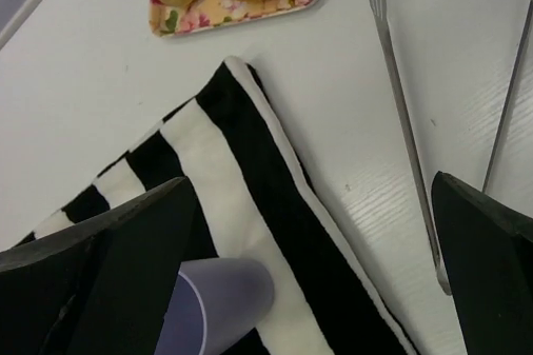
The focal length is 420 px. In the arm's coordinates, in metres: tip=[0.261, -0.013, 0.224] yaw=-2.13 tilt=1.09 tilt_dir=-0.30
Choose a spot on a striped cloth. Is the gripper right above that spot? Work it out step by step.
Striped cloth: at (330, 329)
Spot straight below the gripper: (433, 191)
Gap right in the image ≈ -0.088 m
Gap up in the image ≈ -0.110 m
Image right, in the arm's axes = (cos(yaw), sin(yaw)) = (cos(-2.13), sin(-2.13)) = (-0.531, -0.848)
Image up, in the arm's axes = (-sin(yaw), cos(yaw)) = (0.848, -0.531)
Move = gap right × image right + gap up × image up = -0.088 × (-0.531, -0.848) + (-0.110) × (0.848, -0.531) = (-0.047, 0.133) m
New position = tip + move = (0.261, -0.013) + (-0.047, 0.133) = (0.214, 0.120) m
Length of the move = √((-0.047)² + 0.133²) = 0.141 m
Lined up (within 0.02 m)? 0.141 ≥ 0.02, so no
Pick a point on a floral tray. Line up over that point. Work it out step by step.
Floral tray: at (213, 10)
Spot straight below the gripper: (433, 191)
Gap right in the image ≈ -0.214 m
Gap up in the image ≈ 0.191 m
Image right, in the arm's axes = (cos(yaw), sin(yaw)) = (cos(-2.13), sin(-2.13)) = (-0.531, -0.848)
Image up, in the arm's axes = (-sin(yaw), cos(yaw)) = (0.848, -0.531)
Move = gap right × image right + gap up × image up = -0.214 × (-0.531, -0.848) + 0.191 × (0.848, -0.531) = (0.276, 0.080) m
New position = tip + move = (0.261, -0.013) + (0.276, 0.080) = (0.537, 0.067) m
Length of the move = √(0.276² + 0.080²) = 0.287 m
Lined up before moving (within 0.02 m)? 0.287 ≥ 0.02, so no
